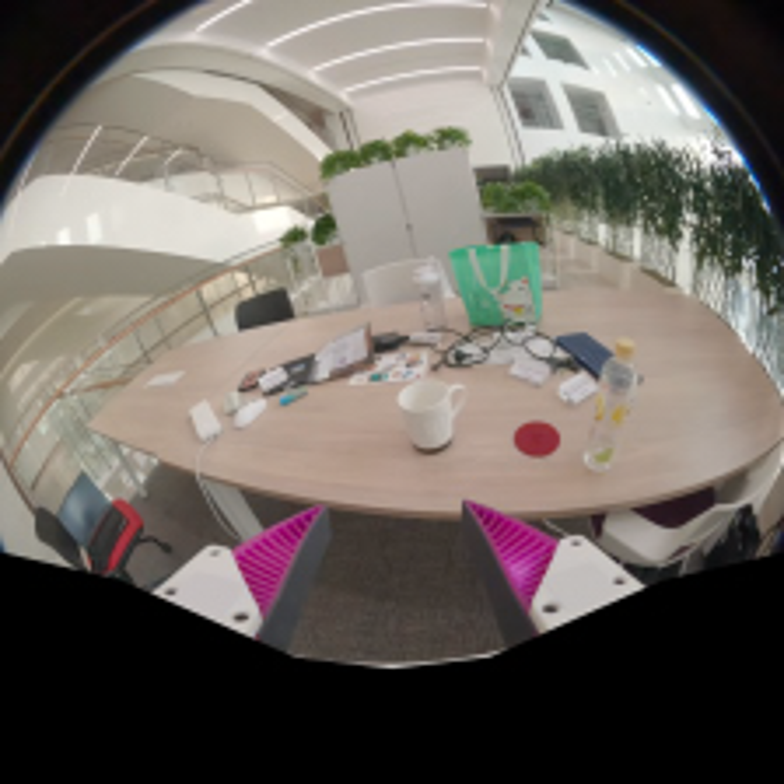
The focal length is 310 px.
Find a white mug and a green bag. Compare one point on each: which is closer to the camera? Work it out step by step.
White mug: pixel (432, 414), depth ~ 50.5 cm
Green bag: pixel (498, 278), depth ~ 82.3 cm
Depths: 50.5 < 82.3
Closer: white mug
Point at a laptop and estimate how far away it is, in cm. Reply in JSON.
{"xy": [337, 362], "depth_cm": 93.4}
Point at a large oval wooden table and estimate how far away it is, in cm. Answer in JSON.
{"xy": [334, 449], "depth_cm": 62.4}
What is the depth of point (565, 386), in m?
0.587
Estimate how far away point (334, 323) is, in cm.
129.9
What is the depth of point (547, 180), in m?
3.692
